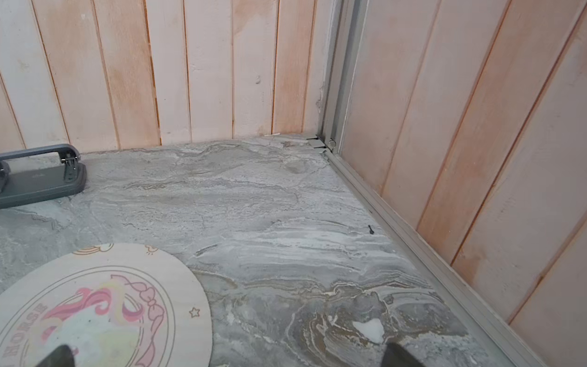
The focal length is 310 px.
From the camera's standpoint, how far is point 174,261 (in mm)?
269

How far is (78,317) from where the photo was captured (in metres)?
0.21

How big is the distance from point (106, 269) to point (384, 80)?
37.4cm

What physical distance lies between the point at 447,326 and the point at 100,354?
0.25m

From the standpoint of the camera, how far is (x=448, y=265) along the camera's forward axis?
36.3cm

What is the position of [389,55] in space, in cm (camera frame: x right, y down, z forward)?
(11.0, -14.3, 40.7)

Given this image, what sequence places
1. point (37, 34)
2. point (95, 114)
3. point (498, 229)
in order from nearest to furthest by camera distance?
point (498, 229)
point (37, 34)
point (95, 114)

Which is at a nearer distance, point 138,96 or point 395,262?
point 395,262

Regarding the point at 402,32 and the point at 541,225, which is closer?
the point at 541,225

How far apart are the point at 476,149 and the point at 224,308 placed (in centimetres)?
26.2

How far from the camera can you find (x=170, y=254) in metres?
0.28

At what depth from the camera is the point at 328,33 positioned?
0.47 m

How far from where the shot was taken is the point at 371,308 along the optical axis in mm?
260

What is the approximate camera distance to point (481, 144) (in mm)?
319

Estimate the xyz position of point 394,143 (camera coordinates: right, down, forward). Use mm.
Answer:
(118, -46, 419)

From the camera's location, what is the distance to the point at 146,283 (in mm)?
246

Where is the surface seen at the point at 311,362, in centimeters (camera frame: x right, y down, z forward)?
(1.0, 11.3, 21.8)

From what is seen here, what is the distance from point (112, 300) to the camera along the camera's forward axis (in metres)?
0.23

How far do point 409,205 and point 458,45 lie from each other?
16.6 cm

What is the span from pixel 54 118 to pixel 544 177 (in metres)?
0.55

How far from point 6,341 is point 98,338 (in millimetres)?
67

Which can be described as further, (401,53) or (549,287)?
(401,53)

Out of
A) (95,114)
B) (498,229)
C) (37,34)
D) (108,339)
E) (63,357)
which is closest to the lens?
(63,357)
